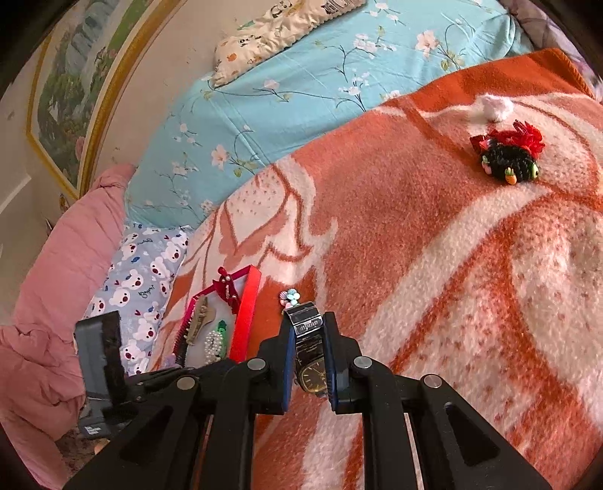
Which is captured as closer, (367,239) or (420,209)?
(420,209)

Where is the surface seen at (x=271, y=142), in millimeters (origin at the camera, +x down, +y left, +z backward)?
(-274, 82, -497)

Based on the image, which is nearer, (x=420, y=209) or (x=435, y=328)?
(x=435, y=328)

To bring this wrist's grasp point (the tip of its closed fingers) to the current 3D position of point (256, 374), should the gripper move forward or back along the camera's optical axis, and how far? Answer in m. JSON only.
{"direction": "back", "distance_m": 0.057}

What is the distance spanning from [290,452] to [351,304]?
162 mm

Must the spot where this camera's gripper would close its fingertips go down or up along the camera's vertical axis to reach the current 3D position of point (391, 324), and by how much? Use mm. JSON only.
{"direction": "down", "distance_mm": 21}

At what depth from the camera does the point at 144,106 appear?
0.619 metres

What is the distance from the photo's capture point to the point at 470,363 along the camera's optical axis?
11.7 cm

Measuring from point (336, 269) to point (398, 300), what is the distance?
0.367 ft

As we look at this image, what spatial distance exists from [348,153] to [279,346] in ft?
1.364

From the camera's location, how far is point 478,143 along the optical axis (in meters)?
0.194

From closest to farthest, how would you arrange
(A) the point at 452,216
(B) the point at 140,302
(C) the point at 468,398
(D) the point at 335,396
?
(D) the point at 335,396
(C) the point at 468,398
(A) the point at 452,216
(B) the point at 140,302

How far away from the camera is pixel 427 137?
11.36 inches

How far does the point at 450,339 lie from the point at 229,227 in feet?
1.833

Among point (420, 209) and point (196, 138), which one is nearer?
point (420, 209)

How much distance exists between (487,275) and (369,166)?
272 millimetres

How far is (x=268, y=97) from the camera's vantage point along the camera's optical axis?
42.2cm

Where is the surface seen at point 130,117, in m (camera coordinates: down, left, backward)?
(-0.612, 0.756, -0.646)

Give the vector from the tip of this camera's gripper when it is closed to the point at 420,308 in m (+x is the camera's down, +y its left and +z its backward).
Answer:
(0.005, -0.095, -0.048)

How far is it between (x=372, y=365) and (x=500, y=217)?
19.0cm

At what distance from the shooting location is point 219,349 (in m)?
0.318

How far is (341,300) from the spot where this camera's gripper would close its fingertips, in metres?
0.131

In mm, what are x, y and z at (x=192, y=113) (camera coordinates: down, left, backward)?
(-366, 287, -451)

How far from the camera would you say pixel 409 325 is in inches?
6.89

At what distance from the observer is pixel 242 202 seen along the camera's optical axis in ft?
1.851

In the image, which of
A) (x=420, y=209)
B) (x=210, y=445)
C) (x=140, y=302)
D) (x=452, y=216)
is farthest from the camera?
(x=140, y=302)

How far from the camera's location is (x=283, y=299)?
340 mm
